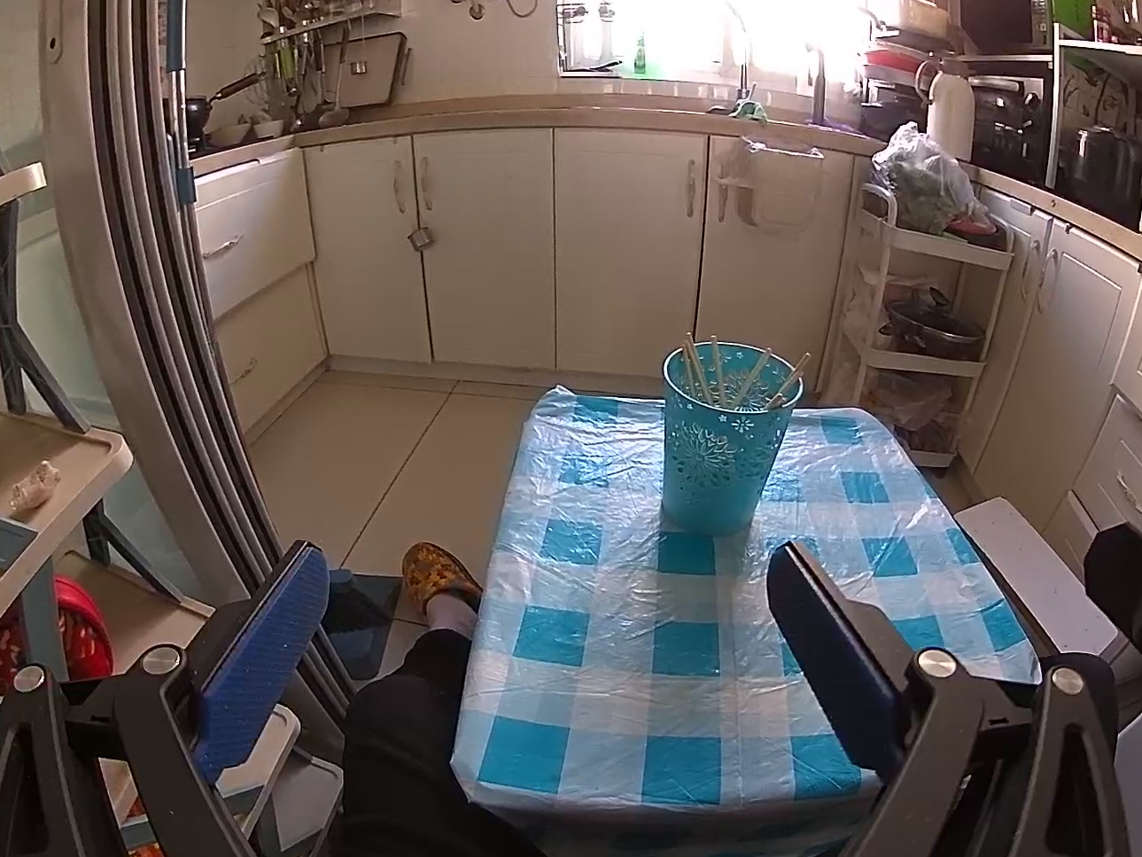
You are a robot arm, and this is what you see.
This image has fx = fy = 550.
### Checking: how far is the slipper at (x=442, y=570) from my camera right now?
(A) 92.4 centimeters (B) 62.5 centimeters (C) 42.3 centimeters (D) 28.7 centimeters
A

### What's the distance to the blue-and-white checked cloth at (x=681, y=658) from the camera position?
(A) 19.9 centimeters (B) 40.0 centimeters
B

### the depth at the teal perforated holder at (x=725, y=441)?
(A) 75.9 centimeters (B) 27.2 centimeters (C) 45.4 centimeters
C

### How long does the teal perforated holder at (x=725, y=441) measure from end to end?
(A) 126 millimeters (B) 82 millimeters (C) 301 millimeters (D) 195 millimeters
D

